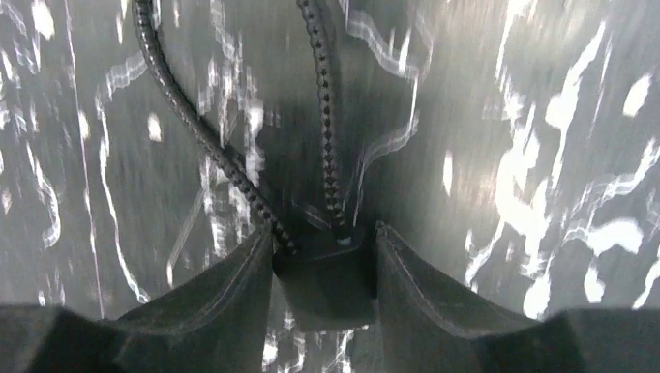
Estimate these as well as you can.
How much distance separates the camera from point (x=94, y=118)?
Approx. 0.145 metres.

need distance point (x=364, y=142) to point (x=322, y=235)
Approx. 0.034 metres.

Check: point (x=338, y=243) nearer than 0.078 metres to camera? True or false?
False.

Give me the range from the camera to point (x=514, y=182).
Approx. 0.138 metres.

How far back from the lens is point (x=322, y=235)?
Approx. 0.143 metres.

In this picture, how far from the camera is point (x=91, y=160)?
Approx. 0.152 metres.

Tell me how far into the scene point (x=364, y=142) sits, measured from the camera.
Approx. 0.138 metres.

